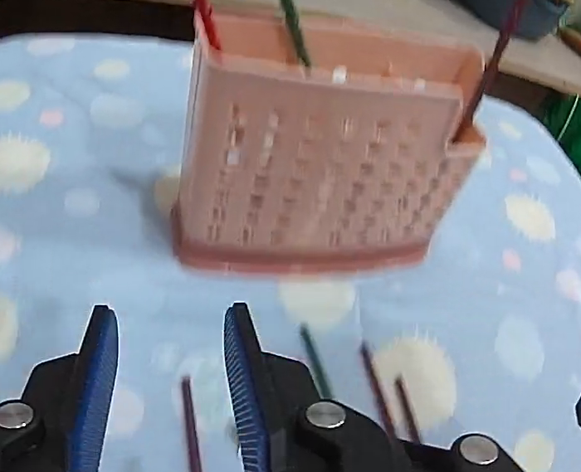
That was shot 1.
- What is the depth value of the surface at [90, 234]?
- Somewhere near 0.312 m.
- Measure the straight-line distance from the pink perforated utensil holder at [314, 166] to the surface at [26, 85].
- I'd say 0.295 m.
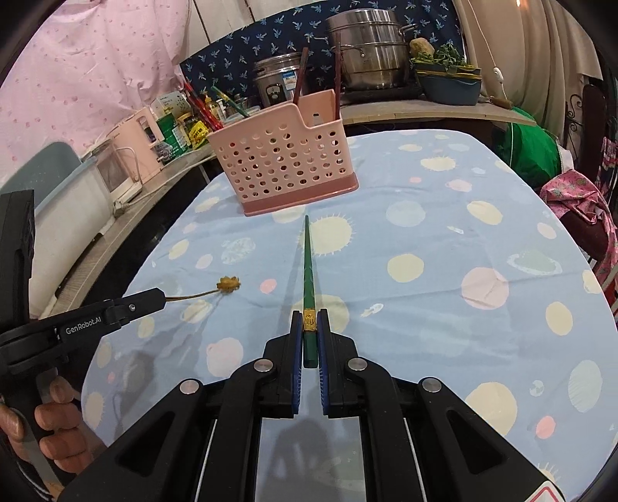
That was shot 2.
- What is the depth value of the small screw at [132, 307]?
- I'd say 0.141 m.
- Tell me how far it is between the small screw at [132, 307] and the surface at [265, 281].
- Straight line: 0.143 m.
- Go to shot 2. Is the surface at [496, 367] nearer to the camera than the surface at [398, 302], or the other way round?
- The surface at [496, 367], by the look of it.
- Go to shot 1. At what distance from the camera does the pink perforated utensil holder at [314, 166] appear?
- Its depth is about 0.271 m.
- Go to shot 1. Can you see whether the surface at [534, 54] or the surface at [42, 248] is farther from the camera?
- That would be the surface at [534, 54].
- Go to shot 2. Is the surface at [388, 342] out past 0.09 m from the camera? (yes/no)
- Yes.
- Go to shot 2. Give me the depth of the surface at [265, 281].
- Its depth is about 0.256 m.
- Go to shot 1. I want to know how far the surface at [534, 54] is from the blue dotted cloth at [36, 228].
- 0.780 m or so.
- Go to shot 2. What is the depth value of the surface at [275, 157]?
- Close to 0.301 m.
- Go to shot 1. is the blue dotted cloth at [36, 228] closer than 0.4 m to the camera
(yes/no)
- Yes.
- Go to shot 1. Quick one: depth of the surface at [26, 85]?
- 0.400 m, roughly.
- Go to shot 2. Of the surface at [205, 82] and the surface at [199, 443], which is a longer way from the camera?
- Probably the surface at [205, 82].
